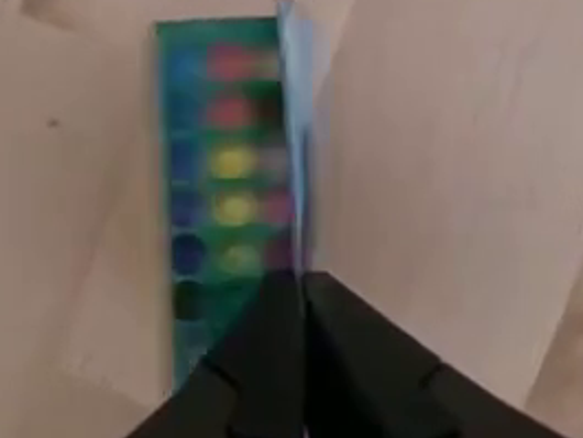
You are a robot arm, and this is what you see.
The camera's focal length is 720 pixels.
So how far away from us is the spot at pixel column 493, row 1 in this picture? Answer: It's roughly 0.217 m from the lens.
Compute the norm of the vector from the spot at pixel column 480, row 150 to the spot at pixel column 150, row 111. Answer: Just about 0.101 m.
Next, the distance between the spot at pixel column 91, row 335 and the spot at pixel column 36, row 414. Answer: Around 0.031 m, point to point.
Find the distance between the spot at pixel column 108, row 265 and the camera. Answer: It's about 0.219 m away.
Say which is more distant from the camera: the spot at pixel column 271, row 170 or the spot at pixel column 150, row 111. Answer: The spot at pixel column 150, row 111 is more distant.
What is the direct line distance between the spot at pixel column 271, row 170 and the spot at pixel column 493, row 1? Answer: About 0.128 m.
